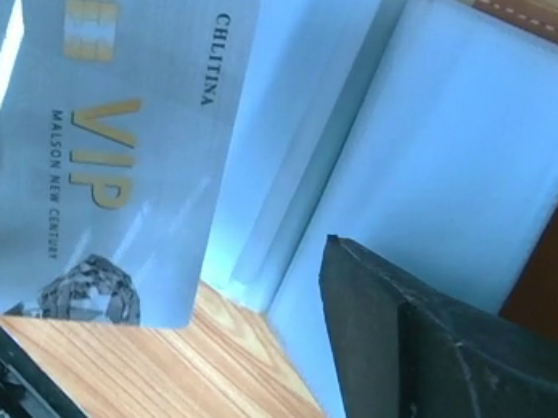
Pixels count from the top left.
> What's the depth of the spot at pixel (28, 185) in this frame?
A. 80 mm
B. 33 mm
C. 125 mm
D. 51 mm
C
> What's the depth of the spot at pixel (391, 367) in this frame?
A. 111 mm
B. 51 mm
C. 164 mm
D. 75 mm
A
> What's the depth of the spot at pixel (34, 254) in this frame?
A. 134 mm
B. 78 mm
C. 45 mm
A
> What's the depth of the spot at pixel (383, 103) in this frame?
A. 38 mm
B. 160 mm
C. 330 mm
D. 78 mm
B
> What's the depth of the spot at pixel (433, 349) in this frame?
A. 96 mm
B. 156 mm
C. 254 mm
A
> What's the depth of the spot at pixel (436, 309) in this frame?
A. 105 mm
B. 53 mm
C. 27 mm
A
